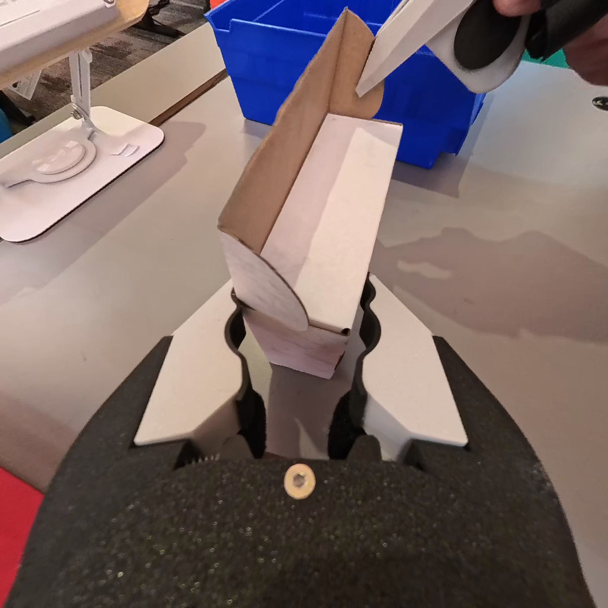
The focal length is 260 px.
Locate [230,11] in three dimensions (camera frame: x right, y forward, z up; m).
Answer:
(-0.083, 0.287, 0.329)

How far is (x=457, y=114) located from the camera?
23.4 centimetres

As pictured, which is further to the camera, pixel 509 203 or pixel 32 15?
pixel 509 203

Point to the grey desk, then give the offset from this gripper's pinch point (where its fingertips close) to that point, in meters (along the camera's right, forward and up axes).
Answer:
(493, 263), offset (0.176, 0.085, 0.023)

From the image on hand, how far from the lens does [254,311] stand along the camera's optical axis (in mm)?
119

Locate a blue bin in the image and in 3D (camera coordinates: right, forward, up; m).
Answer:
(279,60), at (-0.026, 0.269, 0.257)

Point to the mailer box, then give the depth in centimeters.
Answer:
[332, 210], 13.2 centimeters

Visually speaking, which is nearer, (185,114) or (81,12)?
(81,12)

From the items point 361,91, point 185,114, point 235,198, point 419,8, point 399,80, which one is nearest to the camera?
point 235,198

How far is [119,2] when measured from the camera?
24.3 cm

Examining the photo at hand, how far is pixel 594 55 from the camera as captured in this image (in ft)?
0.41

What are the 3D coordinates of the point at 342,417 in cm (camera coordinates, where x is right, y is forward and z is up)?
(2.8, 18.4, -8.2)

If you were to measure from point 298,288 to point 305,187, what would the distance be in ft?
0.20

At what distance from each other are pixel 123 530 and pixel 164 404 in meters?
0.03

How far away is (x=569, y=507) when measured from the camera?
0.516ft

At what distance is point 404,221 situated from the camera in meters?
0.27

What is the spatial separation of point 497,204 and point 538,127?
158mm

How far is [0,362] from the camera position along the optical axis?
8.53 inches

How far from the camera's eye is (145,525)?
0.144 ft

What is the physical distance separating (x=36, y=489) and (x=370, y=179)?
298 millimetres
